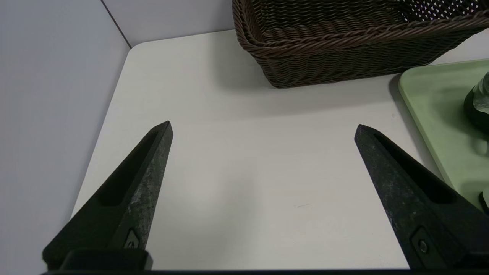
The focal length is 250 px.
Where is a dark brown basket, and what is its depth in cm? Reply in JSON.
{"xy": [318, 41], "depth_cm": 25.8}
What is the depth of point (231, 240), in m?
0.258
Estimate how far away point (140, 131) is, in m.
0.356
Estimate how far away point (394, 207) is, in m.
0.089
